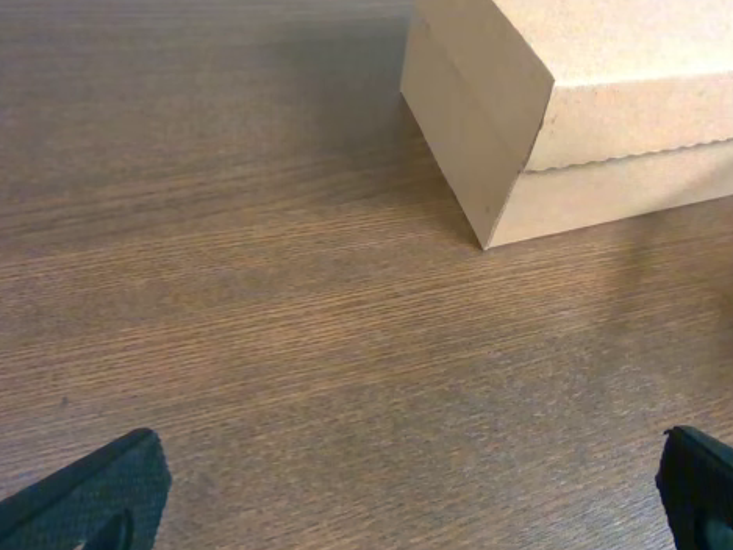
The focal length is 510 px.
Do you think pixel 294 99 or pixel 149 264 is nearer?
pixel 149 264

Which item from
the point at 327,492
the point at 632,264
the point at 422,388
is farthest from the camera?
the point at 632,264

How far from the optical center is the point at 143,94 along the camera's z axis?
300mm

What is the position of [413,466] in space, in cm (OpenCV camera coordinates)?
(1.8, 7.4, 19.5)

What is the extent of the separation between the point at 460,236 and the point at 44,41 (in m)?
0.27

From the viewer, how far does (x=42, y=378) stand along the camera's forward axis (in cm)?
20.6

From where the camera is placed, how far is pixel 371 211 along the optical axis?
0.864ft

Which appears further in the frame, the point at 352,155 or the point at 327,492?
the point at 352,155

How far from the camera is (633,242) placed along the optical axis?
0.27 m

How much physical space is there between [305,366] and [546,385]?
104 mm

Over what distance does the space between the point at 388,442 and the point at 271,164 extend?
0.16 meters

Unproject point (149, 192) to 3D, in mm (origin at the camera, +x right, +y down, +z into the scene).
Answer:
(-106, -40, 260)

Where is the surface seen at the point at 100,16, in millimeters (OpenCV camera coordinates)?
(-167, -164, 338)

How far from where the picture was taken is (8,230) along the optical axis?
9.55 inches

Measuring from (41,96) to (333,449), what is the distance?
0.821 ft

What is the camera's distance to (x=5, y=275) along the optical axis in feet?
0.75

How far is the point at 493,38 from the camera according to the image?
0.20 m

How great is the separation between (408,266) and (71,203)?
0.16 m

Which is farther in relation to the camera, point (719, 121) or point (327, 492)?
point (719, 121)

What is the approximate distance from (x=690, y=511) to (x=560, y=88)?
139mm

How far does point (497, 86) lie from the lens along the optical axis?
0.672 ft

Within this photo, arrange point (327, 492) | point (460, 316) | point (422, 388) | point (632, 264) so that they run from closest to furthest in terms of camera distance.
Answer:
point (327, 492) → point (422, 388) → point (460, 316) → point (632, 264)

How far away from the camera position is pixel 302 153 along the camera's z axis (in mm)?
283
